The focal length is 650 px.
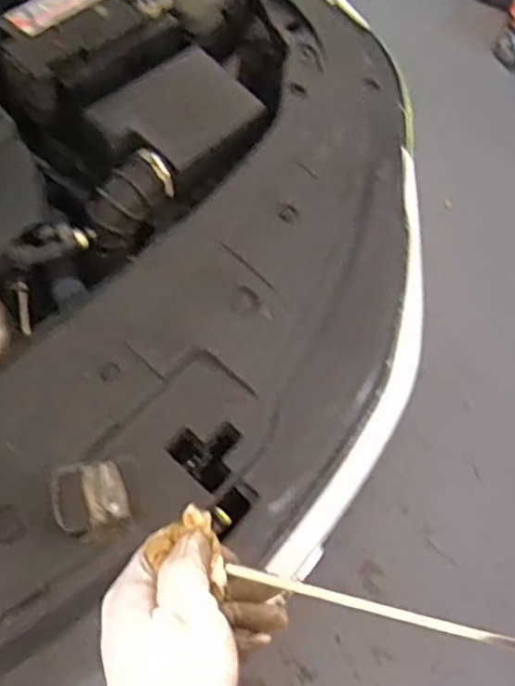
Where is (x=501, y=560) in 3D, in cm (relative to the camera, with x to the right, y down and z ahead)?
(57.3, 51.2, 153.6)

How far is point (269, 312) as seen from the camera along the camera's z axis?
0.866 metres

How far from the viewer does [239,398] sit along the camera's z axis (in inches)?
32.38

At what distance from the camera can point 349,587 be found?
4.754 feet

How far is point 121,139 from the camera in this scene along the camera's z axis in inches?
37.34

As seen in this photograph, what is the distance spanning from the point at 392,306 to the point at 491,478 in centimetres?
83.0

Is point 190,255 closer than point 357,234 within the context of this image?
Yes

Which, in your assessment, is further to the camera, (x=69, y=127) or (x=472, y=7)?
(x=472, y=7)

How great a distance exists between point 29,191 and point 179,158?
22.5 cm

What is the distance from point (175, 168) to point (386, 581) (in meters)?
1.055

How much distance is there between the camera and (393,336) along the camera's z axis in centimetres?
92.3

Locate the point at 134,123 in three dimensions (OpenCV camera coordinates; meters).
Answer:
(-0.181, -0.323, 0.949)

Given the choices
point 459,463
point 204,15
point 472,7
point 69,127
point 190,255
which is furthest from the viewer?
point 472,7

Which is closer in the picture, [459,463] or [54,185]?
[54,185]

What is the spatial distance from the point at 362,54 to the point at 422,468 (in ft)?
3.137

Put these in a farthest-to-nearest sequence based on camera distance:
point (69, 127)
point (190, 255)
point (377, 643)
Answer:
point (377, 643), point (69, 127), point (190, 255)

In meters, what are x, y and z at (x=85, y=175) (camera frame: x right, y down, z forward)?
(-0.259, -0.252, 0.968)

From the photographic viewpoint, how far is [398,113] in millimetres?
1116

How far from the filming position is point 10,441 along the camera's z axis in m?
0.719

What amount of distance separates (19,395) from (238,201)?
411 millimetres

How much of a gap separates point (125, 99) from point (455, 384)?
107.7 centimetres

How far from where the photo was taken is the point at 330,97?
106.2 cm

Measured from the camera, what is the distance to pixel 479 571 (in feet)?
4.990
